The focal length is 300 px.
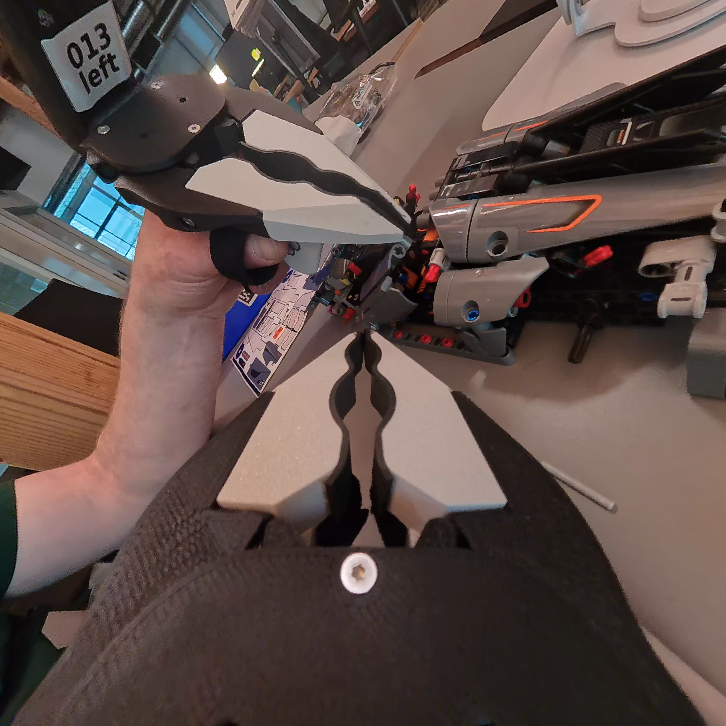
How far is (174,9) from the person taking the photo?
4.459 metres

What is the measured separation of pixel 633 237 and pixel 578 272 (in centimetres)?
1.7

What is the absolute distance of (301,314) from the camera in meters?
0.340

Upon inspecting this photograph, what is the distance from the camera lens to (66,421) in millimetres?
514

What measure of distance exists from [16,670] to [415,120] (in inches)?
25.47

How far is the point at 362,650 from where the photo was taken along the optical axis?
4.2cm

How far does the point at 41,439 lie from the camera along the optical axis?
0.510 m

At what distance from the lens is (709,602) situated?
8.1 centimetres

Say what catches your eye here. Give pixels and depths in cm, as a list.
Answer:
- thin white axle [581, 490]: 10.8 cm
- sticker sheet [271, 330]: 38.0 cm

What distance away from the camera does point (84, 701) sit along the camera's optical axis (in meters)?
0.038

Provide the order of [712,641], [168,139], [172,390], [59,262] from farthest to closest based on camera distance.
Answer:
[59,262], [172,390], [168,139], [712,641]

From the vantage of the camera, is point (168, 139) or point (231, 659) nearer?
point (231, 659)

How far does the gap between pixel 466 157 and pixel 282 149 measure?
0.089 m

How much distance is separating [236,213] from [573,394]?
164 mm

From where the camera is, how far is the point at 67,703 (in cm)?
4.0

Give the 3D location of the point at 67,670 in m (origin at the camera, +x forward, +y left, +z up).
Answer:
(0.043, 0.041, -0.043)

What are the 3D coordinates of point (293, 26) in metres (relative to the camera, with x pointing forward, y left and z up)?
(1.166, 0.265, 1.287)

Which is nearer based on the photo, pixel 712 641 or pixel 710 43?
pixel 712 641
